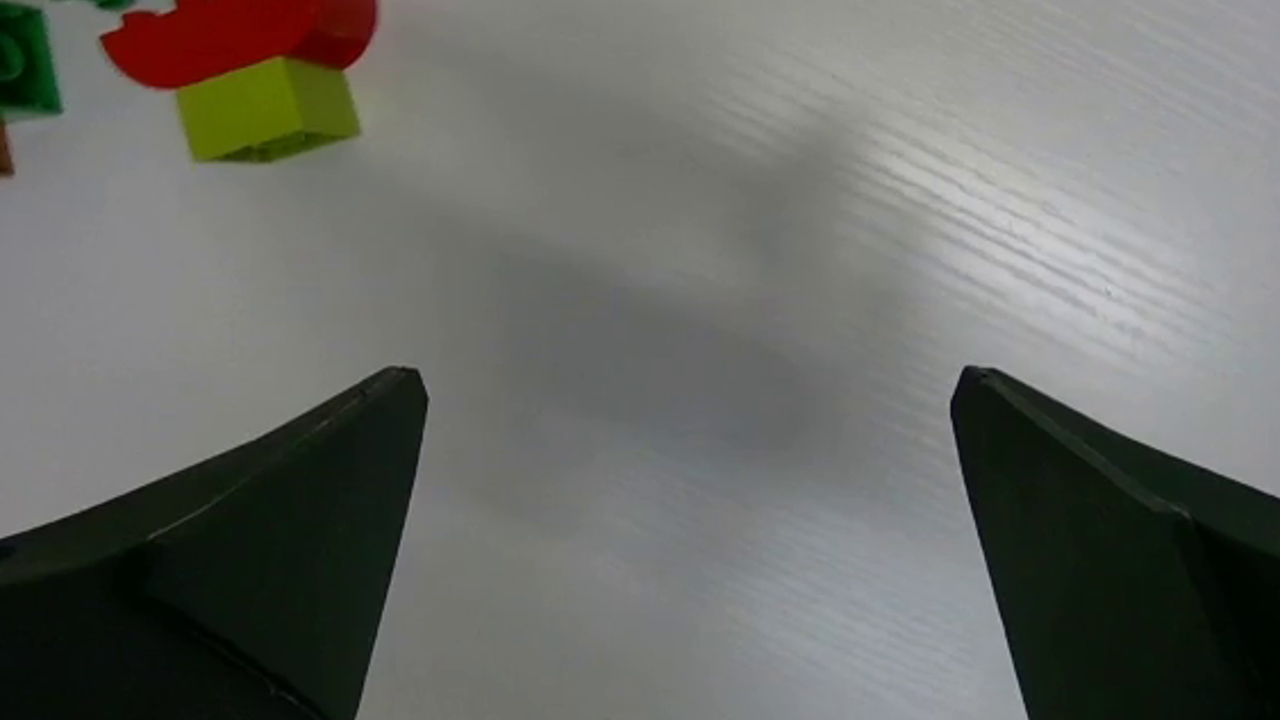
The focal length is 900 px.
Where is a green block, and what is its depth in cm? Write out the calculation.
Location: (280, 107)
Edges: (186, 136), (347, 86)
Span in the image = √((347 − 186)² + (136 − 86)²) = 169 px
Real span ≈ 4.2 cm
Distance from the camera = focal length × real span / span in the image = 900 × 4.2 / 169 = 22.4 cm
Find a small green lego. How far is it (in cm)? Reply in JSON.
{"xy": [7, 73], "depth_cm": 25.3}
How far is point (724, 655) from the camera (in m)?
0.26
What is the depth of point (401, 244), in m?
0.25
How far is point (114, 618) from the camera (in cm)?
7.0
